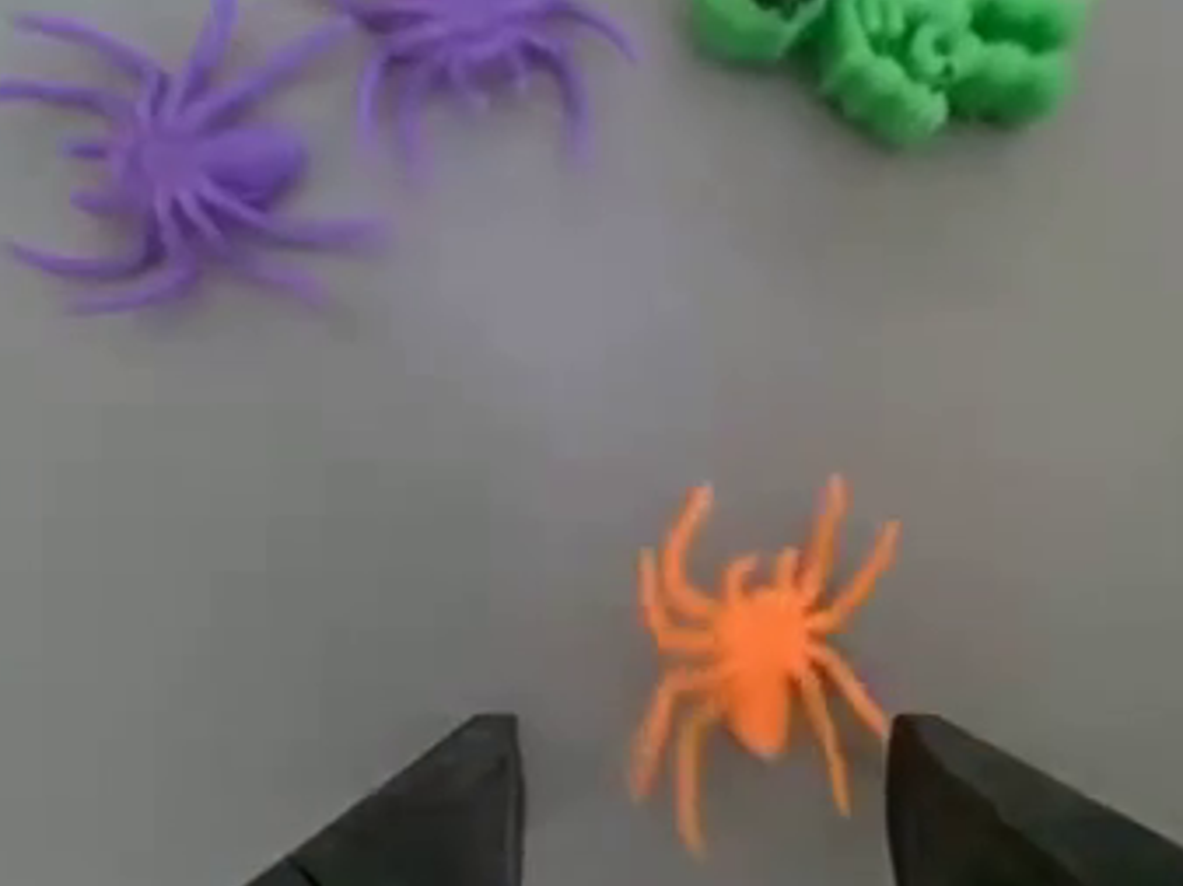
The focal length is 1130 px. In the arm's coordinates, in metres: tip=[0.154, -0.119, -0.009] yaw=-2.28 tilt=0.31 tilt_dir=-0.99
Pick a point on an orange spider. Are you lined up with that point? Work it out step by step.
Orange spider: at (750, 660)
Spot straight below the gripper: (691, 747)
Gap right in the image ≈ 0.006 m
Gap up in the image ≈ 0.010 m
Image right, in the arm's axes = (cos(yaw), sin(yaw)) = (cos(-2.28), sin(-2.28)) = (-0.651, -0.759)
Image up, in the arm's axes = (-sin(yaw), cos(yaw)) = (0.759, -0.651)
Move = gap right · image right + gap up · image up = 0.006 · (-0.651, -0.759) + 0.010 · (0.759, -0.651) = (0.004, -0.011) m
Target = tip + move = (0.154, -0.119) + (0.004, -0.011) = (0.158, -0.130) m
Distance to move = √(0.004² + (-0.011)²) = 0.012 m
Lined up (within 0.02 m)? 0.012 < 0.02, so yes
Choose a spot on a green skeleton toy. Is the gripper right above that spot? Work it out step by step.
Green skeleton toy: at (901, 36)
Spot straight below the gripper: (691, 747)
Gap right in the image ≈ 0.020 m
Gap up in the image ≈ 0.072 m
Image right, in the arm's axes = (cos(yaw), sin(yaw)) = (cos(-2.28), sin(-2.28)) = (-0.651, -0.759)
Image up, in the arm's axes = (-sin(yaw), cos(yaw)) = (0.759, -0.651)
Move = gap right · image right + gap up · image up = 0.020 · (-0.651, -0.759) + 0.072 · (0.759, -0.651) = (0.042, -0.062) m
Target = tip + move = (0.154, -0.119) + (0.042, -0.062) = (0.196, -0.181) m
Distance to move = √(0.042² + (-0.062)²) = 0.075 m
Lined up (within 0.02 m)? 0.075 ≥ 0.02, so no
